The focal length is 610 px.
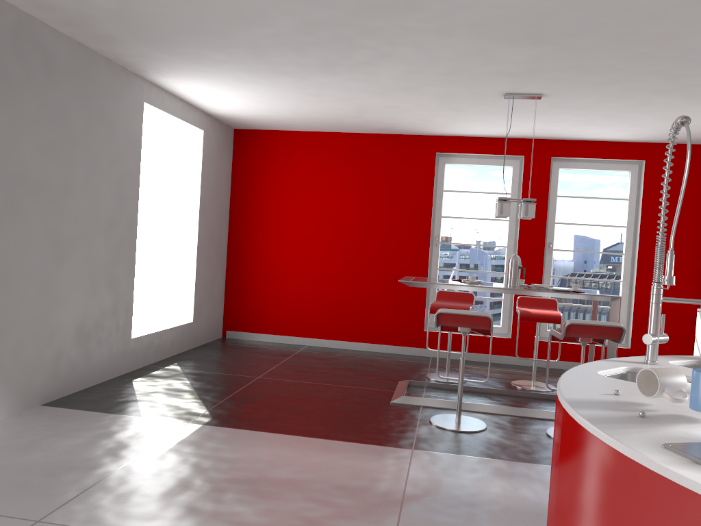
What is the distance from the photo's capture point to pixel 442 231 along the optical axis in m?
7.24

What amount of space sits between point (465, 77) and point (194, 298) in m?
3.77

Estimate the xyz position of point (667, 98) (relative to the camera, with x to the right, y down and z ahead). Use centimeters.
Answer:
(256, -133, 491)

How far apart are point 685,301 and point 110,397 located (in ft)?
12.8

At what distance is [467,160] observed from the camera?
23.5 ft

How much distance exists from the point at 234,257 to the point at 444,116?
3.13m

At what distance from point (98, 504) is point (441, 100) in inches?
164

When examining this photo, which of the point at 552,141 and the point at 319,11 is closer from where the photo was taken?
the point at 319,11

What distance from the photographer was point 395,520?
9.24 feet

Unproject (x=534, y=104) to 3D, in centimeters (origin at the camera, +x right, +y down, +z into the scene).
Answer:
(162, -140, 536)

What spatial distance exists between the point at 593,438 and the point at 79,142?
4212mm

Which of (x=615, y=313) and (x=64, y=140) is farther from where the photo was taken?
(x=615, y=313)

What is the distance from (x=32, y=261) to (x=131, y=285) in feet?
4.34

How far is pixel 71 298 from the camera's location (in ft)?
14.8

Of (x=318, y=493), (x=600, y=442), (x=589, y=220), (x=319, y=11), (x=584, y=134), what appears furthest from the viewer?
(x=589, y=220)

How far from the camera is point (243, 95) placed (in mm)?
5732

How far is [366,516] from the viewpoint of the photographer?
2834 millimetres

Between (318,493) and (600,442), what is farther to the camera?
(318,493)

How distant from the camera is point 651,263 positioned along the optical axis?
6.74 metres

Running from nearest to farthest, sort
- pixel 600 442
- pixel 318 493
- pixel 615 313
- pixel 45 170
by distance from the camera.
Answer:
pixel 600 442
pixel 318 493
pixel 45 170
pixel 615 313

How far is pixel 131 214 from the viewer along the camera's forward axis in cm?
528

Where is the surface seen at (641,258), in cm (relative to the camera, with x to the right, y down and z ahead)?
(324, -5, 676)

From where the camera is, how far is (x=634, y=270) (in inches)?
270
